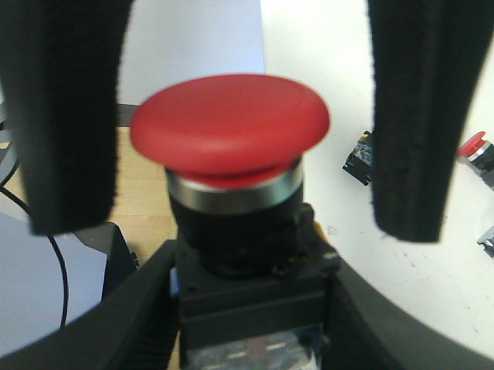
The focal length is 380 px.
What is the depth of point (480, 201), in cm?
43.0
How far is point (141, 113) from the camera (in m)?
0.076
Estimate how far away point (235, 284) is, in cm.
8.3
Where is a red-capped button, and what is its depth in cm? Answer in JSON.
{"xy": [221, 130], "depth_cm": 6.8}
